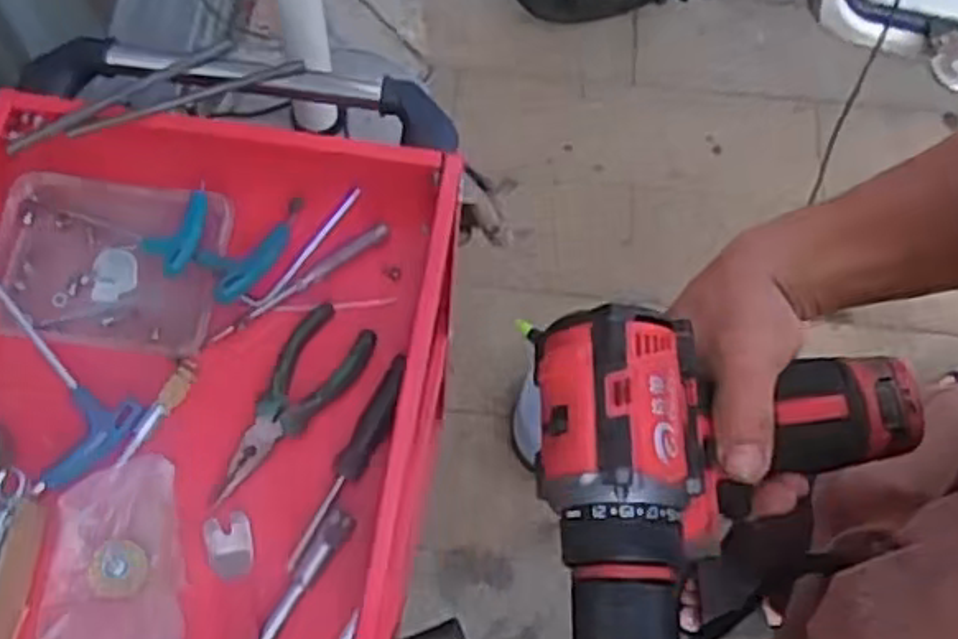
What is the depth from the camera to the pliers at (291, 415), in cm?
65.3
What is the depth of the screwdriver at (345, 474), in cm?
63.9
